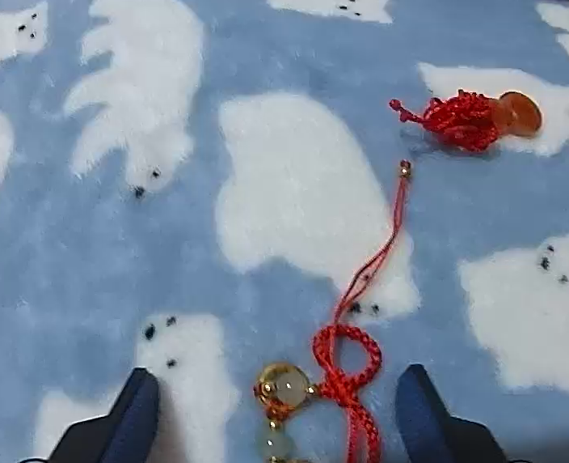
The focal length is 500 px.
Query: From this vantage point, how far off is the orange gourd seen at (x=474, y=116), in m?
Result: about 0.15 meters
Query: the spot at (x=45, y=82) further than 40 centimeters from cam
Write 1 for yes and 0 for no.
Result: 0
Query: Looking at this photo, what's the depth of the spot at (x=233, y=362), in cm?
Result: about 12 centimeters
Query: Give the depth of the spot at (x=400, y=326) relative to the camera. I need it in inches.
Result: about 5 inches
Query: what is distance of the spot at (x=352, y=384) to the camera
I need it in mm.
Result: about 118 millimeters
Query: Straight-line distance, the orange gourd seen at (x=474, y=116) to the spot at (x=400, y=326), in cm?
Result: about 7 centimeters
